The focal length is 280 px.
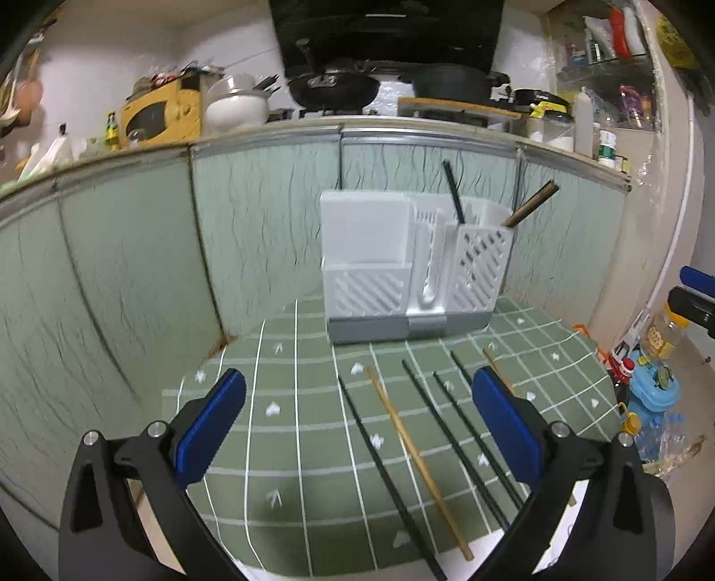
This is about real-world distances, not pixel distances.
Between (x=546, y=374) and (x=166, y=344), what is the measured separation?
0.854 meters

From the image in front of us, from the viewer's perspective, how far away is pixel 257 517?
158mm

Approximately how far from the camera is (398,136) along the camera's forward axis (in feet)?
1.850

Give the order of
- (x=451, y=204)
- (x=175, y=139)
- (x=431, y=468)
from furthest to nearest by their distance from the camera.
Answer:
1. (x=175, y=139)
2. (x=451, y=204)
3. (x=431, y=468)

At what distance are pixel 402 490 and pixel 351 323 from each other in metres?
0.206

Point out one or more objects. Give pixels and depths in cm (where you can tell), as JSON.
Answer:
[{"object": "white utensil holder", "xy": [415, 264], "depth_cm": 32.0}, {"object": "blue container", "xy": [652, 389]}, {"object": "green checked cloth", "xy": [286, 447], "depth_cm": 22.5}]

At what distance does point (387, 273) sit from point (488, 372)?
224 mm

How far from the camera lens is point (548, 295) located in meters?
0.695

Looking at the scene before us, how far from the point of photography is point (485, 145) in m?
0.541

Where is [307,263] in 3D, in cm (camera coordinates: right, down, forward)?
(-14.0, -9.3, 75.6)

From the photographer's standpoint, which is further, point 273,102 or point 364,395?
point 273,102

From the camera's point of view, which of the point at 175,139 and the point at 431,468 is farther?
the point at 175,139

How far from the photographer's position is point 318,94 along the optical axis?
0.691 m

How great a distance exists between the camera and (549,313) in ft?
2.373

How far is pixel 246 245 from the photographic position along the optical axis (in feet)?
2.449

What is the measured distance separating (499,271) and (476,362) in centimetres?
12.3

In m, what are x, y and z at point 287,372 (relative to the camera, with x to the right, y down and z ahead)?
(-0.083, 0.090, 0.313)

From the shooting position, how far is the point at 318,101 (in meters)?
0.722
